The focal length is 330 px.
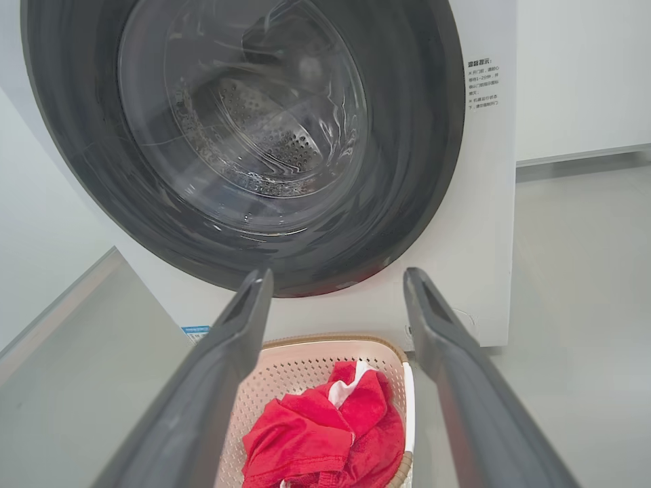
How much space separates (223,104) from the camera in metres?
0.444

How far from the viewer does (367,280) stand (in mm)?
496

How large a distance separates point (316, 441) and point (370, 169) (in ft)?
1.133

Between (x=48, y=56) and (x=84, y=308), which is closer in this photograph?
(x=48, y=56)

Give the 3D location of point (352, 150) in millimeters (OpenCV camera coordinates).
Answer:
(35, -115, 420)

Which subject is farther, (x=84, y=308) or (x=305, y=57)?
(x=84, y=308)

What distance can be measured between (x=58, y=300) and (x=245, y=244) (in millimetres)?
925

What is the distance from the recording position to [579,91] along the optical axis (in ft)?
2.754

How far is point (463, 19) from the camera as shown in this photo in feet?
1.057

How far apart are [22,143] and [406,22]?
3.635ft

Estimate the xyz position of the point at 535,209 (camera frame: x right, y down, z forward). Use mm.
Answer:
(596, -101, 908)

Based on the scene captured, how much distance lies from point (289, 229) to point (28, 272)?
93.7cm

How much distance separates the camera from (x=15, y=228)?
0.941m

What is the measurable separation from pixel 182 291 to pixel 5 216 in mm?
718

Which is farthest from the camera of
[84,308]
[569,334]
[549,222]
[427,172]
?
[84,308]

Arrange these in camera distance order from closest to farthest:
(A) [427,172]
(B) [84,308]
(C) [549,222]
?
(A) [427,172] < (C) [549,222] < (B) [84,308]

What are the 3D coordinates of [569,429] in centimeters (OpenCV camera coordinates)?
(34.3, 26.1, 41.7)

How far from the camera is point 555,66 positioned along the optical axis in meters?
0.828

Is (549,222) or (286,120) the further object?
(549,222)

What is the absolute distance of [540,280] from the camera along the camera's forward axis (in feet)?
2.197

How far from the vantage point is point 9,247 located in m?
0.931

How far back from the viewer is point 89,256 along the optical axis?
3.718 ft

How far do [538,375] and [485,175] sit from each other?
0.350 meters
